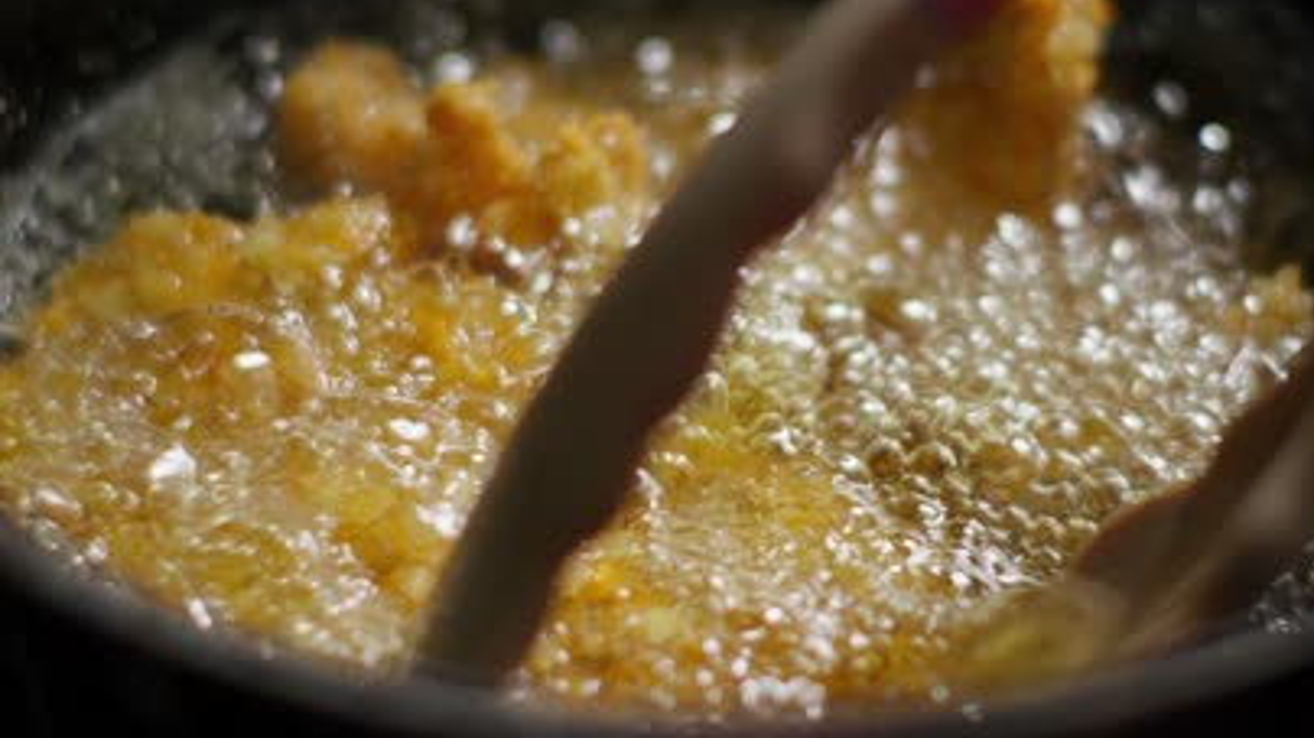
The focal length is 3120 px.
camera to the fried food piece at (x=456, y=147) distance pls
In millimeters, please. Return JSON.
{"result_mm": 630}
